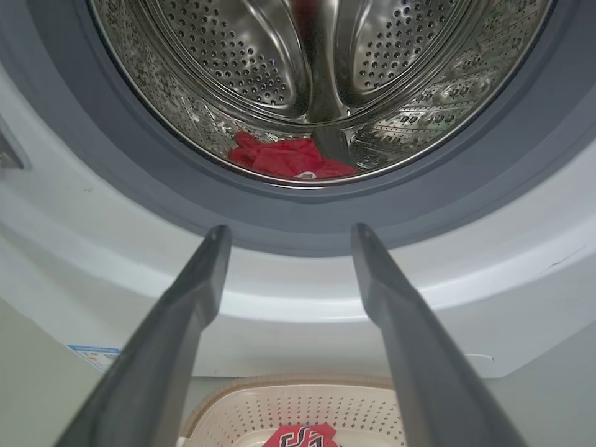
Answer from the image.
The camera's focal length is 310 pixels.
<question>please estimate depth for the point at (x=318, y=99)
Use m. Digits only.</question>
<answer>0.56</answer>
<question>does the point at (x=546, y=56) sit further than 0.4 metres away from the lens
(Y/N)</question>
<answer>N</answer>
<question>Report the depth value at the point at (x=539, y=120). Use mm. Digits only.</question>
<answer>182</answer>
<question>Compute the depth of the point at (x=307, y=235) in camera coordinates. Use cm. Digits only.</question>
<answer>25</answer>
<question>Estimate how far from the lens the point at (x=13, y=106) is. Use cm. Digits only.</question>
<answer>17</answer>
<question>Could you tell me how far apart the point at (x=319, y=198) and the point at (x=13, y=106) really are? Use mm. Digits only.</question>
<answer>226</answer>
